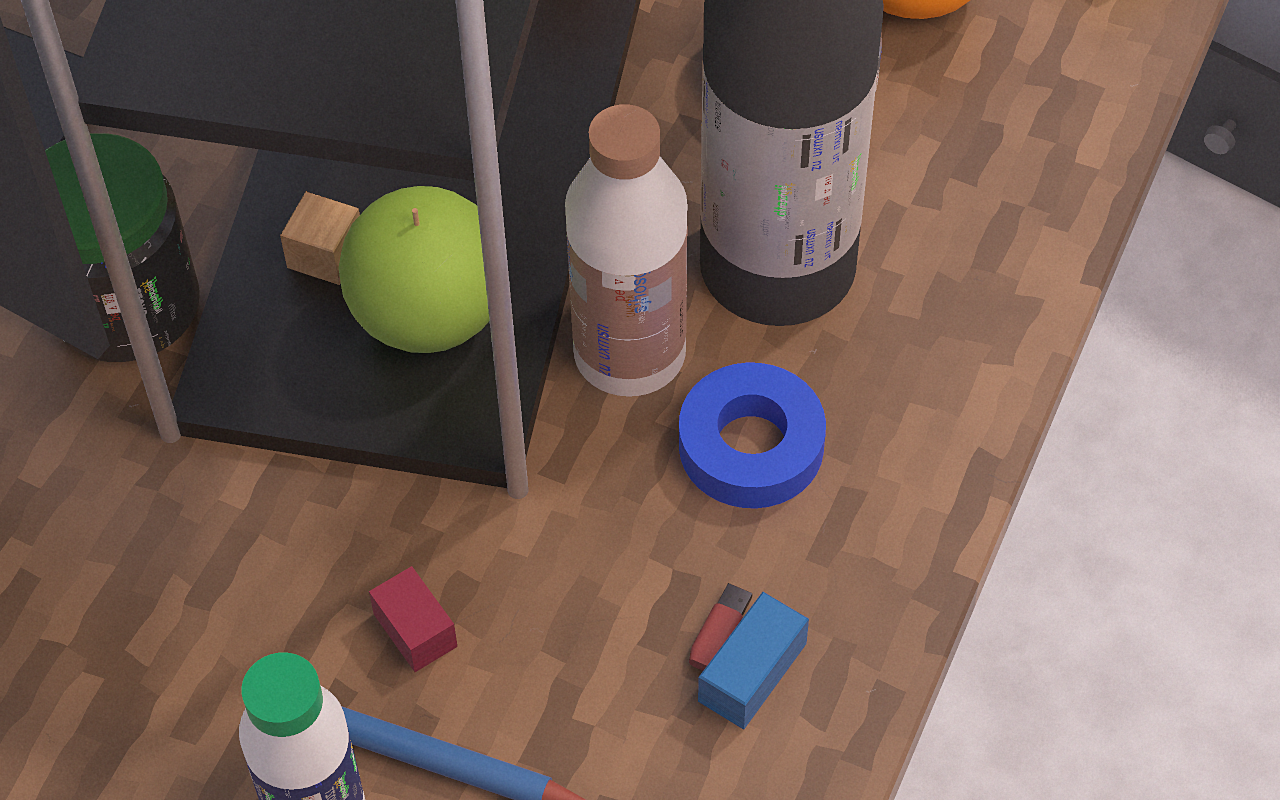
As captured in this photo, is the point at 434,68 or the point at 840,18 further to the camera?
the point at 840,18

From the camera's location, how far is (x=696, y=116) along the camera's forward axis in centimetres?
129.1

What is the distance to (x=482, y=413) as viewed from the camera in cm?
118.2

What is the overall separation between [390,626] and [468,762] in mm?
74

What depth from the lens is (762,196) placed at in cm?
113.9

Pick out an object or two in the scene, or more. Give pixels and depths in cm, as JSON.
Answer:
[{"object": "block", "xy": [413, 619], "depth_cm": 111.6}, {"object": "cube", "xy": [317, 236], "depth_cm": 120.3}]

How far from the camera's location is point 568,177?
1255mm

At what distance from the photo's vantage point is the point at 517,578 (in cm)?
115.1

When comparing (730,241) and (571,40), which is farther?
(571,40)

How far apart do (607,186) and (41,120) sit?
0.35m

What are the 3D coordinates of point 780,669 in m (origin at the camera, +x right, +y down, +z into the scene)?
(0.061, 0.117, 1.112)

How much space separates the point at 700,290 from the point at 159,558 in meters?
0.29

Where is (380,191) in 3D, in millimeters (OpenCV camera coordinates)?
(-127, -102, 1251)

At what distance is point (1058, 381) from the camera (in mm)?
1204

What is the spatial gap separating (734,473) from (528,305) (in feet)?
0.45

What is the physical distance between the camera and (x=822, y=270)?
119.2cm

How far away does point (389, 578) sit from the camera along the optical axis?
3.777 ft

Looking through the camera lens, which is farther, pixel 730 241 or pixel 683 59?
pixel 683 59
